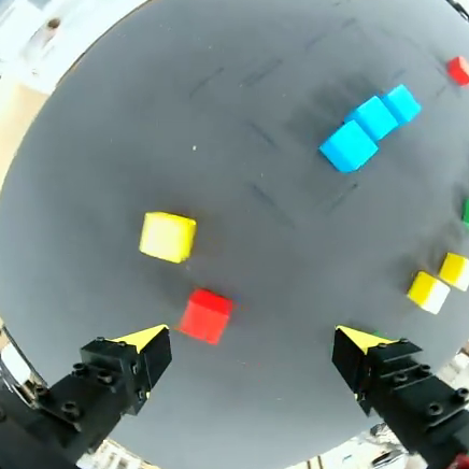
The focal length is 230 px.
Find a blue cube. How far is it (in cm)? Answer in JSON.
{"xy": [350, 147], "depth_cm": 14.5}
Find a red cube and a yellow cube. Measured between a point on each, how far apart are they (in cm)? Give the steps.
Red cube: pixel (209, 311), depth ≈ 16.7 cm
Yellow cube: pixel (168, 233), depth ≈ 15.6 cm
Difference in the image plane ≈ 6.5 cm
Depth difference = 16.7 − 15.6 = 1.1 cm
Total distance = √(difference in the image plane² + depth difference²) = √(6.5² + 1.1²) = 6.6 cm
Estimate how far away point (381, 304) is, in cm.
19.7
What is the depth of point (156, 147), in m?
0.173
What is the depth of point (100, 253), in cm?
18.9
